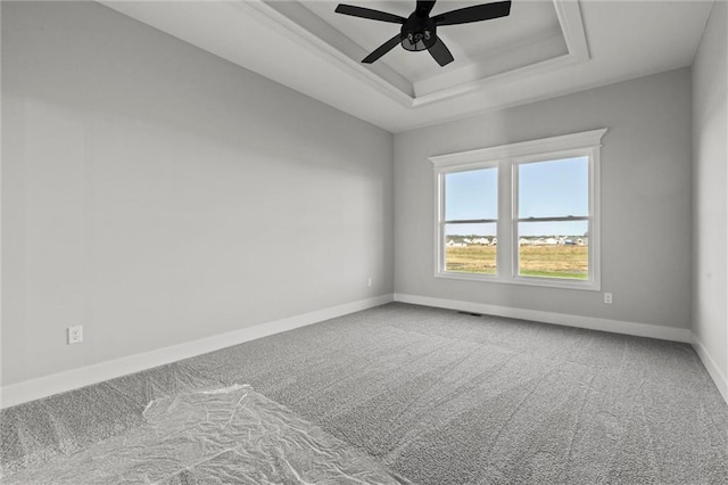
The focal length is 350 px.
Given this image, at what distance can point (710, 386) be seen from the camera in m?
2.49

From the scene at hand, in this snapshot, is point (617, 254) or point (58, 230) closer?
point (58, 230)

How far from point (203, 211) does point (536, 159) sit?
395cm

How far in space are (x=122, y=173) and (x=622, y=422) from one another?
3812mm

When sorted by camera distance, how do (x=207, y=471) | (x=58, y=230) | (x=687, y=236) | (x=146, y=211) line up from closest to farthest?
1. (x=207, y=471)
2. (x=58, y=230)
3. (x=146, y=211)
4. (x=687, y=236)

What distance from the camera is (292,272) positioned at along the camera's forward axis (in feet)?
13.5

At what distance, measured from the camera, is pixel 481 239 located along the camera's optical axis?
4.98 metres

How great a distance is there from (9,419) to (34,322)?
59cm

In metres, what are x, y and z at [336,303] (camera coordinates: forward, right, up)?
(4.71, -0.38, -0.82)

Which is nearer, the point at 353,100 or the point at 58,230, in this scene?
the point at 58,230

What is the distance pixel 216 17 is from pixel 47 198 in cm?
183

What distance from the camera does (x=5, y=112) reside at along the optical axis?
2.21 metres

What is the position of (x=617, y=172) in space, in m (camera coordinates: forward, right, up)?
(3.89, 2.82, 0.78)

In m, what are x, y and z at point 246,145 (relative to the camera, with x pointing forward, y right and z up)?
(3.62, -1.22, 1.01)

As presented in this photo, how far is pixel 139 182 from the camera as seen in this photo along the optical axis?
112 inches

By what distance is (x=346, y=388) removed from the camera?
2.51 metres

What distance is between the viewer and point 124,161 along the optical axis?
275 centimetres

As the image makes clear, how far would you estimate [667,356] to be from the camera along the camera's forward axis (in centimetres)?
311

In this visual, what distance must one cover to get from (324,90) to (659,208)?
12.7 ft

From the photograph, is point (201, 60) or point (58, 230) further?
point (201, 60)

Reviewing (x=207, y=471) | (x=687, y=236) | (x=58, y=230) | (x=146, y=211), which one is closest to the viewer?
(x=207, y=471)

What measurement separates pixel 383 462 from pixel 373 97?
153 inches

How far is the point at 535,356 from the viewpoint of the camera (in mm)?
3146
